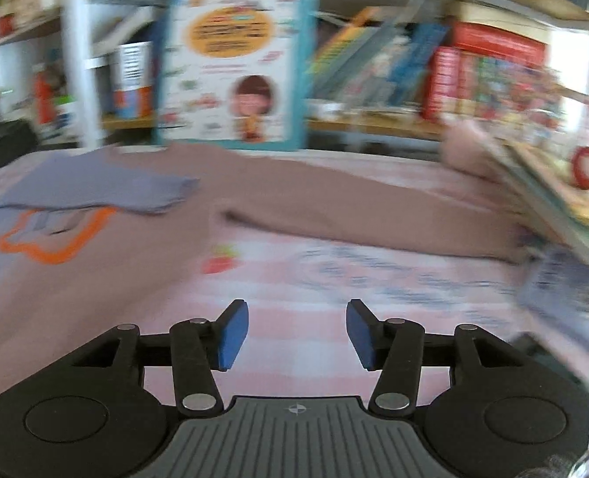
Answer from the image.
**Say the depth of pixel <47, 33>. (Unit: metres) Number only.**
0.615

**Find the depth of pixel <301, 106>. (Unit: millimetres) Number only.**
468

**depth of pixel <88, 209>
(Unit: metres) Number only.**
0.314

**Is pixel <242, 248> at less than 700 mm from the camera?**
Yes.

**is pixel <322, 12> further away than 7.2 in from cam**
Yes.

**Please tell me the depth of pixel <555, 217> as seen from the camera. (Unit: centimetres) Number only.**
22.3

